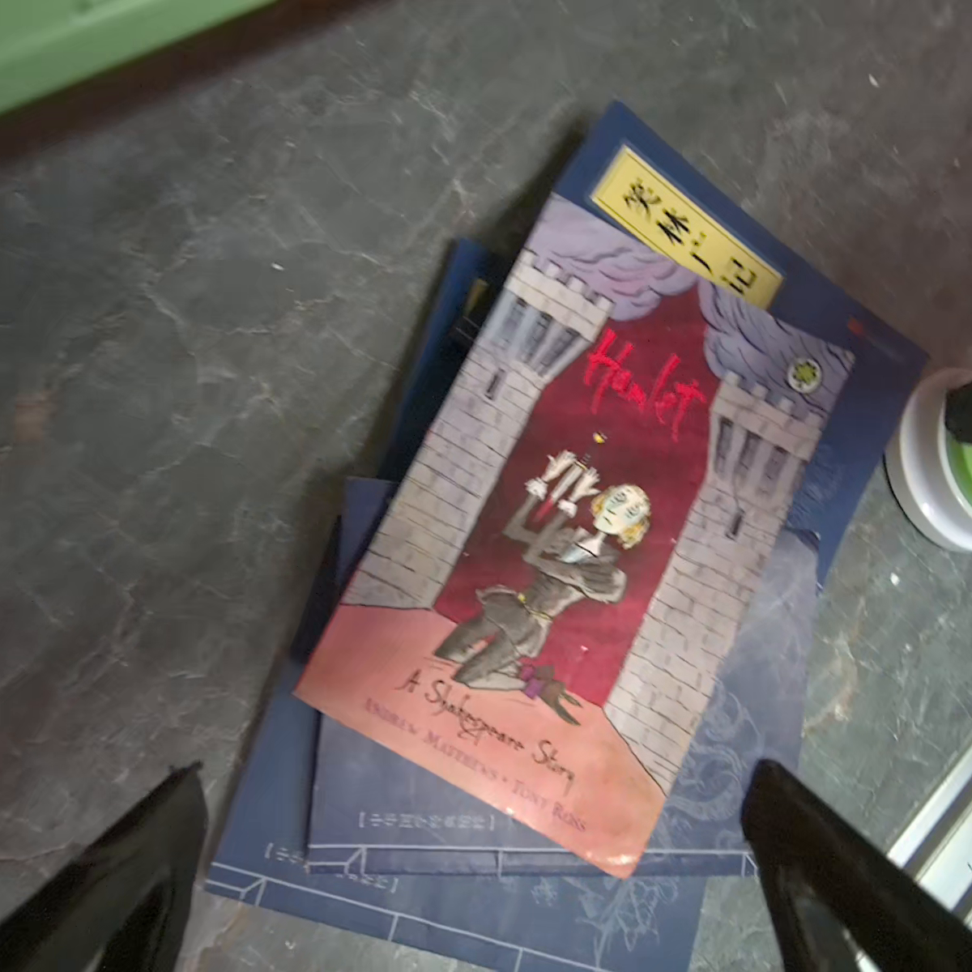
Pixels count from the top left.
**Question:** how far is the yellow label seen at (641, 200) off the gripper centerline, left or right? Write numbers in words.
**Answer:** right seven centimetres

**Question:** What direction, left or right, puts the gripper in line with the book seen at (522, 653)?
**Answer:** right

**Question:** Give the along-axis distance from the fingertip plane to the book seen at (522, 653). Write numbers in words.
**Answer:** nine centimetres

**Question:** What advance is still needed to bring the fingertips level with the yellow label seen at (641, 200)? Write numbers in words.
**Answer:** twenty-one centimetres

